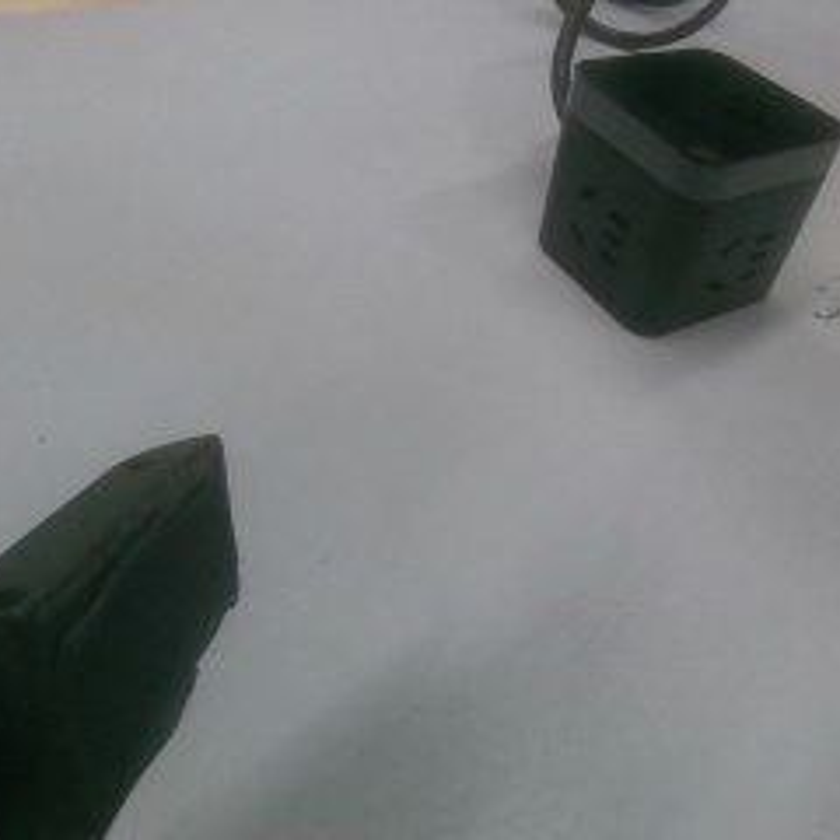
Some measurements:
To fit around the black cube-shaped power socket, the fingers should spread 7.4 centimeters.
